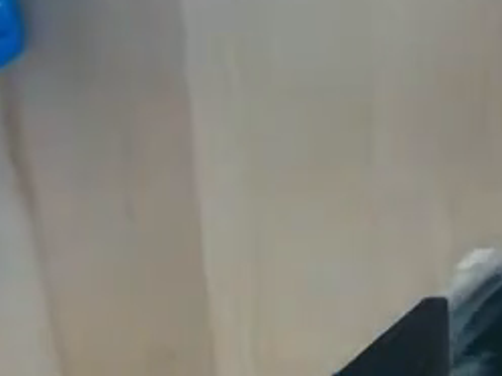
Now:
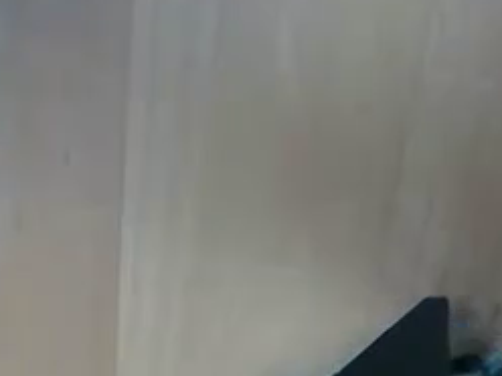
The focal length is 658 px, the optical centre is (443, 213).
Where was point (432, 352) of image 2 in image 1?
on the gripper
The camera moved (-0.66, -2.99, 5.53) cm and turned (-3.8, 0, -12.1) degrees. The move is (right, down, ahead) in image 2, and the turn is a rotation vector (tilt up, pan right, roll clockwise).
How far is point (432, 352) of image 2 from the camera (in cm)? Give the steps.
Same point in image 1: it moves with the camera, so can't triangulate
Estimated depth ~ 8.3 cm
